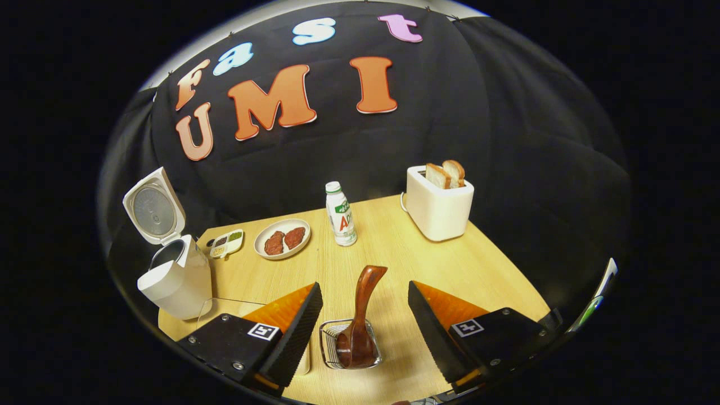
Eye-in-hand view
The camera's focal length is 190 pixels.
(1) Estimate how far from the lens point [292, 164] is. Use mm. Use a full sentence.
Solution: The camera sees point [292, 164] at a depth of 667 millimeters.
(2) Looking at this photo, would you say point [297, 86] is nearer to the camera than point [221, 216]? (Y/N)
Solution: Y
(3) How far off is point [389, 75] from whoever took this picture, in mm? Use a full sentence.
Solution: Point [389, 75] appears at a camera distance of 505 millimeters.
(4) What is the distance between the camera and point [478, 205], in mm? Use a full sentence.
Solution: Measured from the camera, point [478, 205] is 773 millimeters away.
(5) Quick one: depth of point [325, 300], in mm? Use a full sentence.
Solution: Seen from the camera, point [325, 300] lies at a depth of 325 millimeters.
